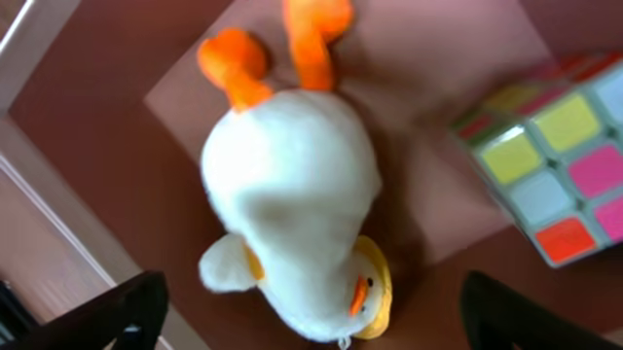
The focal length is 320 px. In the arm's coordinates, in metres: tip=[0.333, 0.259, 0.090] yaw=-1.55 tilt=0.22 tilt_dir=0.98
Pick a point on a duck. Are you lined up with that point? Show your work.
Duck: pixel (290, 176)
Going straight down, the gripper lands at: (324, 234)
Error right in the image ~ -0.013 m
Error up in the image ~ 0.024 m
Image right, in the arm's axes = (cos(yaw), sin(yaw)) = (cos(-1.55), sin(-1.55)) = (0.021, -1.000)
Image up, in the arm's axes = (-sin(yaw), cos(yaw)) = (1.000, 0.021)
Move = error right * image right + error up * image up = -0.013 * (0.021, -1.000) + 0.024 * (1.000, 0.021) = (0.024, 0.014) m
Goal = tip + move = (0.333, 0.259) + (0.024, 0.014) = (0.357, 0.273) m
Length of the move = sqrt(0.024**2 + 0.014**2) = 0.028 m
Lined up (within 0.02 m)? 0.028 >= 0.02, so no
